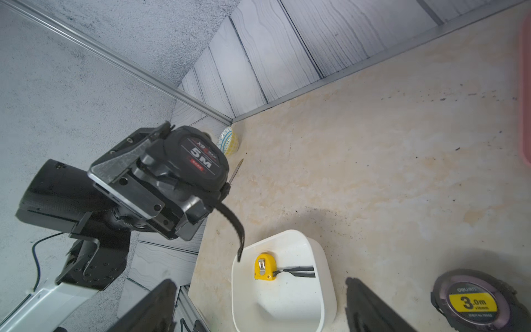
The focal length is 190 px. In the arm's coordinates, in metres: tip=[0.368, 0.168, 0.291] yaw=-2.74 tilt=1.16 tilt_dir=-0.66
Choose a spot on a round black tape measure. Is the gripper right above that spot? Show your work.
Round black tape measure: at (476, 301)
Going straight down, the gripper lands at: (409, 280)
Gap right in the image ≈ 0.062 m
Gap up in the image ≈ -0.016 m
Image right, in the arm's axes = (cos(yaw), sin(yaw)) = (cos(-2.74), sin(-2.74)) = (-0.920, -0.391)
Image up, in the arm's axes = (-sin(yaw), cos(yaw)) = (0.391, -0.920)
Move = gap right · image right + gap up · image up = 0.062 · (-0.920, -0.391) + (-0.016) · (0.391, -0.920) = (-0.063, -0.010) m
Target = tip + move = (0.368, 0.168) + (-0.063, -0.010) = (0.305, 0.158) m
Distance to move = √((-0.063)² + (-0.010)²) = 0.064 m
Lined up (within 0.02 m)? 0.064 ≥ 0.02, so no
